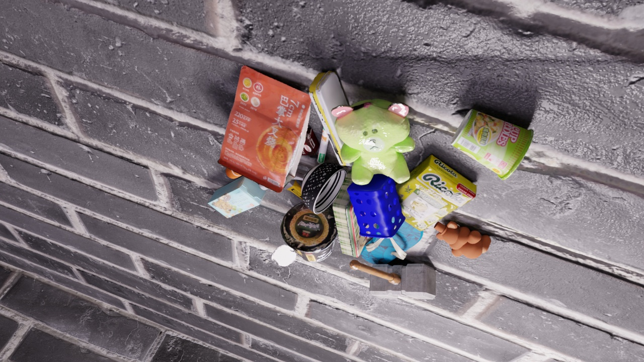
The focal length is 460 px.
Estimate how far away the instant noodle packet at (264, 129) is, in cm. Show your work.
Edge pixels: (278, 81), (254, 181)
Physical size ≈ 21.3 cm
Size in pixels = √((278 − 254)² + (181 − 81)²) = 103 px
Distance from the camera = focal length × physical size ÷ size in pixels = 460 × 21.3 ÷ 103 = 95.1 cm
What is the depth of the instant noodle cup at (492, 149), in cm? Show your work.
Edge pixels: (460, 124), (523, 158)
Physical size ≈ 12.4 cm
Size in pixels = √((523 − 460)² + (158 − 124)²) = 72 px
Distance from the camera = focal length × physical size ÷ size in pixels = 460 × 12.4 ÷ 72 = 79.2 cm
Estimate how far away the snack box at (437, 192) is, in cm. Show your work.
Edge pixels: (406, 222), (461, 174)
Physical size ≈ 15.5 cm
Size in pixels = √((461 − 406)² + (222 − 174)²) = 73 px
Distance from the camera = focal length × physical size ÷ size in pixels = 460 × 15.5 ÷ 73 = 97.7 cm
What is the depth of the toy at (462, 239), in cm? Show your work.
Edge pixels: (434, 228), (488, 248)
Physical size ≈ 13.4 cm
Size in pixels = √((488 − 434)² + (248 − 228)²) = 58 px
Distance from the camera = focal length × physical size ÷ size in pixels = 460 × 13.4 ÷ 58 = 106.3 cm
